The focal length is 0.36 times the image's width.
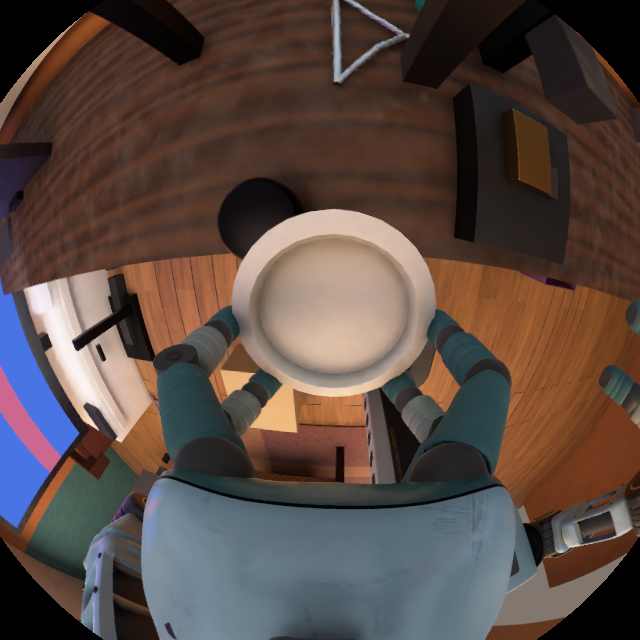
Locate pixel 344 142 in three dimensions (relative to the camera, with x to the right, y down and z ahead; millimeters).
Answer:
(28, -205, 213)

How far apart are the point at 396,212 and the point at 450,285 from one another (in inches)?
38.67

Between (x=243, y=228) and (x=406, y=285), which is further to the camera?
(x=243, y=228)

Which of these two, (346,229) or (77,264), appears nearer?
(346,229)

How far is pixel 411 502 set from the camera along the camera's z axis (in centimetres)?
2.6

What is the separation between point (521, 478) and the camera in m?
2.14

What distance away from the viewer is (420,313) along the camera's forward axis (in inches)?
3.95

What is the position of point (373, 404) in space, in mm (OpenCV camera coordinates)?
(190, 300, 774)

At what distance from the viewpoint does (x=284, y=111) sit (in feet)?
0.65

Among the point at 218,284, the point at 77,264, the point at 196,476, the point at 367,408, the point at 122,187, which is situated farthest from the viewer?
the point at 218,284

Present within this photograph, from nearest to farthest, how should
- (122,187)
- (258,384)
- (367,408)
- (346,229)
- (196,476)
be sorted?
1. (196,476)
2. (346,229)
3. (258,384)
4. (122,187)
5. (367,408)

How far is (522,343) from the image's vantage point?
1.15 m

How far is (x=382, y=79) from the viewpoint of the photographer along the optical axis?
168mm

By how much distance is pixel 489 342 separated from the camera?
1161 millimetres

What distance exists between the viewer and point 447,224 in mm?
243

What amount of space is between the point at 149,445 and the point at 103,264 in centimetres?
296.8

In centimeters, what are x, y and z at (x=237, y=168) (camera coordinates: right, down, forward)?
(-10.1, -18.6, 23.1)

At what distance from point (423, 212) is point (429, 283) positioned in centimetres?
19.9

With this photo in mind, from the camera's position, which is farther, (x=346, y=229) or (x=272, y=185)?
(x=272, y=185)

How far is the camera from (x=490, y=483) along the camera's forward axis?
26 millimetres

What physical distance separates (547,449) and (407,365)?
407.0 cm

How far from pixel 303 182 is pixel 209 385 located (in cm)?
25.0

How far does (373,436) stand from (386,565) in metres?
0.73
